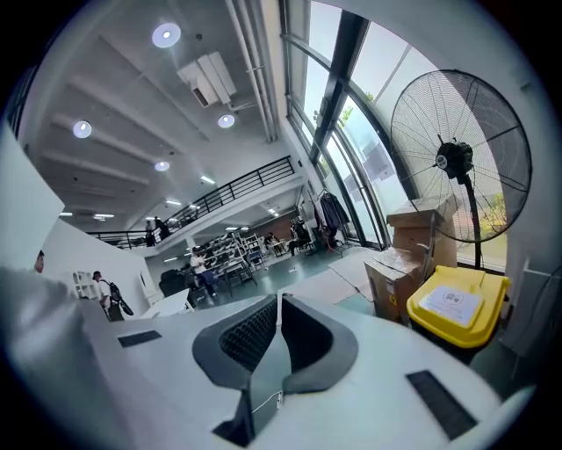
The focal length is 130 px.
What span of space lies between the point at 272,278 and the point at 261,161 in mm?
4327

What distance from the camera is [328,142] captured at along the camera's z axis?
94.07 inches

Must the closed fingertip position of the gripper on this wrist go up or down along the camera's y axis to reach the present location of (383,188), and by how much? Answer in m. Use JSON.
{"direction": "up", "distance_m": 0.648}

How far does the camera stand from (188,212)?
5.296m

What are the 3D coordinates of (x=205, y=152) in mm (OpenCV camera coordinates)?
(-3280, -3391, 4833)

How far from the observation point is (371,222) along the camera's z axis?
205.2 cm

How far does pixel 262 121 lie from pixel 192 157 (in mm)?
3345

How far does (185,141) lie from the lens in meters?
4.116

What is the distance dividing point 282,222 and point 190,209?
4802 millimetres

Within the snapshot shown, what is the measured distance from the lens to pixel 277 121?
3.998m

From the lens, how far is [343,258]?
99.72 inches

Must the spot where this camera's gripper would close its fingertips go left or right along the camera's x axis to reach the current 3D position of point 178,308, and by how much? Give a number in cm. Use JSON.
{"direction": "left", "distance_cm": 97.5}

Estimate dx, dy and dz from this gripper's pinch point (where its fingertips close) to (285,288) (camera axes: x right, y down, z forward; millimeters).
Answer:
(99, 1012, 2229)

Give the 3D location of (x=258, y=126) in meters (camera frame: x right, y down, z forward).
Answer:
(-0.928, -4.373, 4.695)

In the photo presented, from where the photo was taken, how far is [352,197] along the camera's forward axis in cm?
247.8

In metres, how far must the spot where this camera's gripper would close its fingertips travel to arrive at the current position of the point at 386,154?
1.957

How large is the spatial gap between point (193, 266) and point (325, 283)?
3978 mm

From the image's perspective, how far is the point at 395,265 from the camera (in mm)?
798

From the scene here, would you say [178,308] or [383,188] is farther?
[383,188]

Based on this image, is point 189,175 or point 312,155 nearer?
point 312,155

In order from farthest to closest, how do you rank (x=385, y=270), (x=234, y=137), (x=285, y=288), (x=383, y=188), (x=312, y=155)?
(x=234, y=137) > (x=312, y=155) > (x=285, y=288) > (x=383, y=188) > (x=385, y=270)

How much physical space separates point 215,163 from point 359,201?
18.038 ft

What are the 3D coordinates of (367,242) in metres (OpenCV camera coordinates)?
(1.814, 0.238, 2.501)

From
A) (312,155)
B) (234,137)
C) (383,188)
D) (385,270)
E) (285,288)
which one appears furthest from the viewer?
(234,137)

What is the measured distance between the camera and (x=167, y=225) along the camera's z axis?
537.0 cm

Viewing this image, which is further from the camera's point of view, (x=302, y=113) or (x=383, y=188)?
(x=302, y=113)

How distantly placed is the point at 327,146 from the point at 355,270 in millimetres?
2551
